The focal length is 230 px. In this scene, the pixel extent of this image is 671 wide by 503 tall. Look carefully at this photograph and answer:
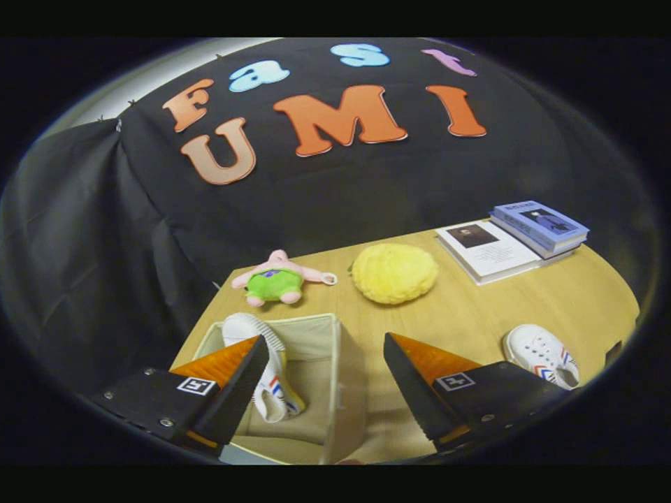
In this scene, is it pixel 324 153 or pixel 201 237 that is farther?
pixel 201 237

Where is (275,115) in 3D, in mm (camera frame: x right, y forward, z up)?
(-189, 609, 516)

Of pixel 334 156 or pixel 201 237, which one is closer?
pixel 334 156

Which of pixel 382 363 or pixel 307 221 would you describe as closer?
pixel 382 363

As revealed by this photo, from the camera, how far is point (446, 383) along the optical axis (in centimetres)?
7.2

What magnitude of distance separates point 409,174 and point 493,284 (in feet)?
1.585

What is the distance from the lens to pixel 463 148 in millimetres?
626

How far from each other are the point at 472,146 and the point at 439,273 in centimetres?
55.1

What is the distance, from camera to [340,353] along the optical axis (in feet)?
0.710

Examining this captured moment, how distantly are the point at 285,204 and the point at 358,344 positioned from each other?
0.598 meters

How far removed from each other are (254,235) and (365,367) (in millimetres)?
706

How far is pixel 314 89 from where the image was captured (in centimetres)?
55.5

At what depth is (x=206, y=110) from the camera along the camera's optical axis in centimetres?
57.7

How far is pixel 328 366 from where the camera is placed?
33.2 centimetres

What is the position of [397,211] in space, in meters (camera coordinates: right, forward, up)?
(0.216, 0.769, 0.162)

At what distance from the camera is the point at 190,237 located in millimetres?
857

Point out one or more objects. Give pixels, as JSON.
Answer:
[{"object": "storage box", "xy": [346, 349]}]

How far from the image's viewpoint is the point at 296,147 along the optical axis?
67.0 cm
